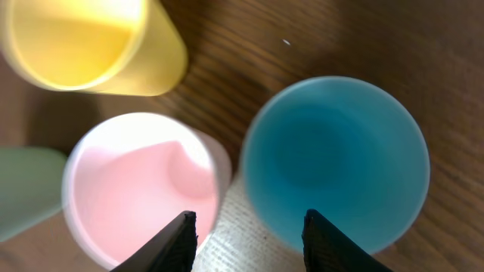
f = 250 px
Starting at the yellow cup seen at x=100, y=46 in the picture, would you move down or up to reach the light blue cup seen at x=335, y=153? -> down
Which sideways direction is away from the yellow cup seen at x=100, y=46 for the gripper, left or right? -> right
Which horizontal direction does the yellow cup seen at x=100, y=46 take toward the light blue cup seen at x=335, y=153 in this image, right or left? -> right
